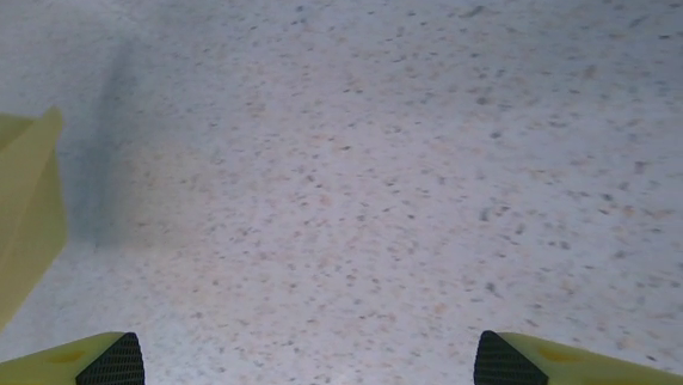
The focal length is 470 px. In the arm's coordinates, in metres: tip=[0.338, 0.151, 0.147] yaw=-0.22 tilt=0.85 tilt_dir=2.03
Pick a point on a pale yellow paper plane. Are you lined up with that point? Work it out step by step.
Pale yellow paper plane: pixel (5, 220)
Where the gripper would land if lowered vertically: (493, 303)
Error right in the picture: about -0.262 m
Error up in the picture: about 0.044 m
Picture right, in the arm's axes = (cos(yaw), sin(yaw)) = (cos(-0.22), sin(-0.22)) = (0.976, -0.218)
Picture up, in the arm's axes = (-sin(yaw), cos(yaw)) = (0.218, 0.976)
Move = error right * picture right + error up * picture up = -0.262 * (0.976, -0.218) + 0.044 * (0.218, 0.976) = (-0.246, 0.100) m
New position = tip + move = (0.338, 0.151) + (-0.246, 0.100) = (0.092, 0.251) m
Length of the move = sqrt((-0.246)^2 + 0.100^2) = 0.266 m
Lined up (within 0.02 m)? 0.266 >= 0.02, so no
